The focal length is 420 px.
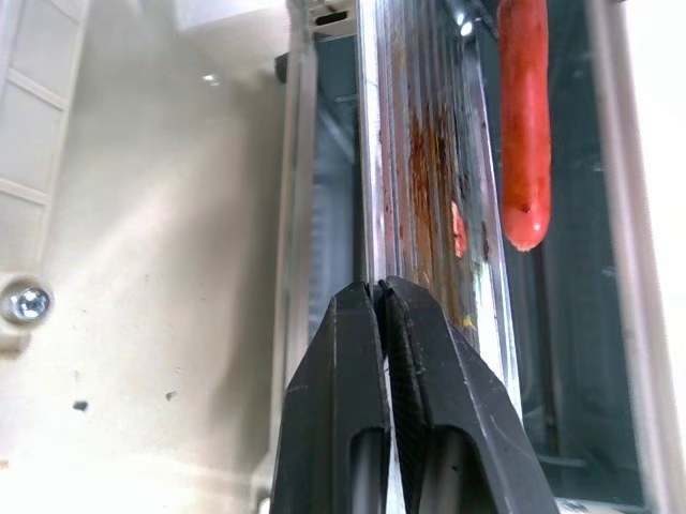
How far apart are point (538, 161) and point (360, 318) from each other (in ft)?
0.279

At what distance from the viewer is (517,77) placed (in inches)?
5.05

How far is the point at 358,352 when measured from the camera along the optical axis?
68mm

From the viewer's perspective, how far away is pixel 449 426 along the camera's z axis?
0.189 feet

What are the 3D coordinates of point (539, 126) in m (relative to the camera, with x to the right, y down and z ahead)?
(0.061, -0.039, 0.126)

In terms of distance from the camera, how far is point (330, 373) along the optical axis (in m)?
0.065

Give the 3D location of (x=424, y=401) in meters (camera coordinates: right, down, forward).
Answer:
(0.013, 0.021, 0.061)

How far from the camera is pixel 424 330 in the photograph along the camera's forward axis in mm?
72

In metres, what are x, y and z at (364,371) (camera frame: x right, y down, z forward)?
(0.004, 0.018, 0.065)

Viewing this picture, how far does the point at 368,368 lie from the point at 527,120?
99 millimetres

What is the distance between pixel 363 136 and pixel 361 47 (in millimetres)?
24

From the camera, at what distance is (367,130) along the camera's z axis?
0.108 meters

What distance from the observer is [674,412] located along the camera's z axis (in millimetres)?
134

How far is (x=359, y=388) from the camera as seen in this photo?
0.062m

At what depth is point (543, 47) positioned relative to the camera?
13.0cm
